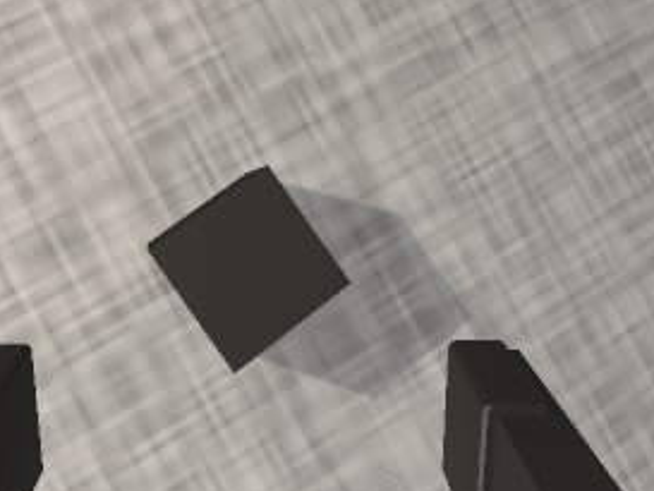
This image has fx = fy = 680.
Prompt: If I'm looking through this camera, how far away is point <638, 480> (meters)? Round it.
Response: 0.25

Prompt: Distance of point <106, 408> from camera < 0.12 metres? Write 1 for yes and 0 for no.
Response: 0

Prompt: In this picture, how far from the camera is point <499, 140> (meters)? Round it.
Response: 0.23

Prompt: i need the depth for the block near <247, 267>
Report lengths in meters. Round it.
Response: 0.18

Prompt: Tell me the distance between the camera and point <576, 288>. Report lengths in meters. Round it.
Response: 0.24

Prompt: Distance of point <231, 362> from the lens (meters)? Round it.
Response: 0.18

Prompt: dist point <291, 49> to the block near <247, 267> (meters)? Round it.
Response: 0.08

